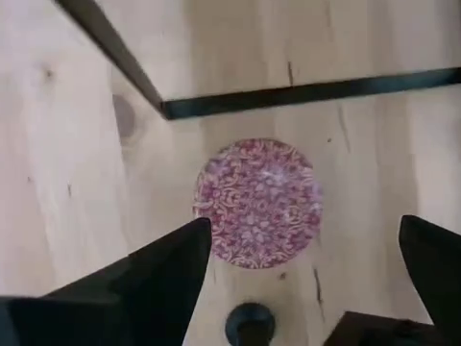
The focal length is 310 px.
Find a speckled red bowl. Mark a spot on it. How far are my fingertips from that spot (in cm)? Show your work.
Where the fingertips would meet: pixel (306, 228), depth ≈ 10.9 cm
Speckled red bowl: pixel (257, 193), depth ≈ 14.0 cm
Forward = object depth - fingertip depth = 14.0 - 10.9 = 3.1 cm
Right of the fingertips ≈ -1.9 cm
Down from the fingertips ≈ -1.0 cm
Total distance = sqrt(forward^2 + right^2 + down^2) = sqrt(3.1^2 + (-1.9)^2 + (-1.0)^2) = 3.8 cm
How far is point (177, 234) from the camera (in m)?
0.089
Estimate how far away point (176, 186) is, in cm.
17.4
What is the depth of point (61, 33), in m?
0.161
